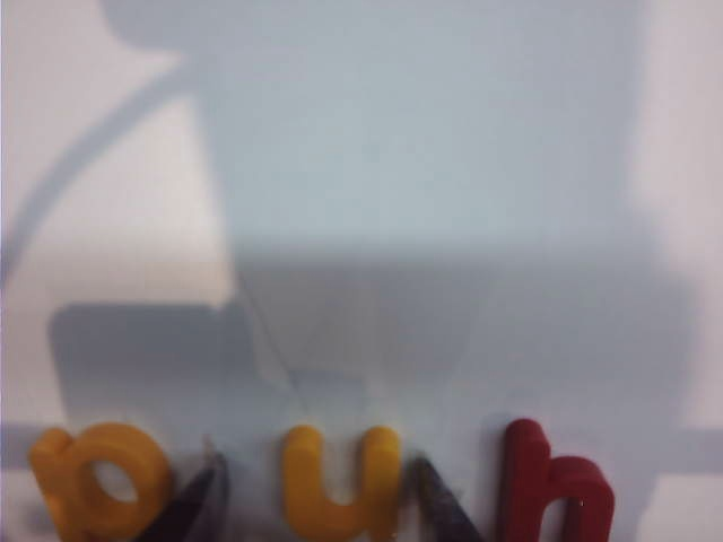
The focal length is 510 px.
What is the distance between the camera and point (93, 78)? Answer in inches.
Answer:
That's 3.1 in.
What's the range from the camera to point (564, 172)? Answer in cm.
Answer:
Approximately 8.3 cm.
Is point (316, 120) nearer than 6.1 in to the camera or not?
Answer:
Yes.
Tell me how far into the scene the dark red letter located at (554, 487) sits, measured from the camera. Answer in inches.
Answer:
The depth is 3.8 in.
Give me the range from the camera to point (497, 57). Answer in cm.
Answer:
Close to 7.7 cm.
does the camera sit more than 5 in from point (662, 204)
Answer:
No.
